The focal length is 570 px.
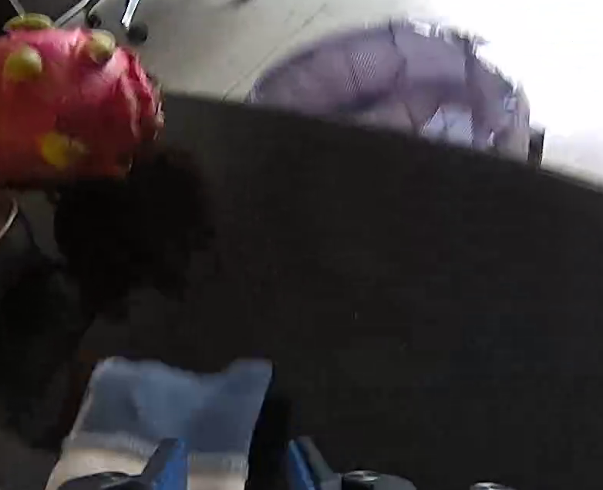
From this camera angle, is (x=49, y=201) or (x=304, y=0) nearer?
(x=49, y=201)

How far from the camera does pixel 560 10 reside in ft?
3.409

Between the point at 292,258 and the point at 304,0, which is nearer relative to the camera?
the point at 292,258

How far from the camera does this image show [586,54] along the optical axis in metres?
0.936

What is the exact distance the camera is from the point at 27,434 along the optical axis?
0.733ft

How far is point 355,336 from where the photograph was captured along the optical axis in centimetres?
21.5

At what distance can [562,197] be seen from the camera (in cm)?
22.6

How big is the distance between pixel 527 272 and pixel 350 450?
0.314 feet

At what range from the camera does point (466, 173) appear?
0.252 m

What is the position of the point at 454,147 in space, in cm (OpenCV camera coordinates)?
(7.3, -4.7, 26.4)

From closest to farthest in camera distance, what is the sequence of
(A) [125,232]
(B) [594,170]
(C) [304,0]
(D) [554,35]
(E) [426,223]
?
(E) [426,223]
(A) [125,232]
(B) [594,170]
(D) [554,35]
(C) [304,0]

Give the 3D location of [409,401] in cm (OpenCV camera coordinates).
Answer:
(3.8, 5.3, 19.1)

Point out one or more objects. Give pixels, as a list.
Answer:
- blue-tipped sleeve (178,430)

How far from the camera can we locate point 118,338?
24.8cm

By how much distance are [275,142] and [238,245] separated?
72 millimetres

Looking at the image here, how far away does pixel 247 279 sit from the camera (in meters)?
0.249

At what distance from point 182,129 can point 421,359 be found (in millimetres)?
218

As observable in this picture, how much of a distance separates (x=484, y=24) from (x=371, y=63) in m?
0.679
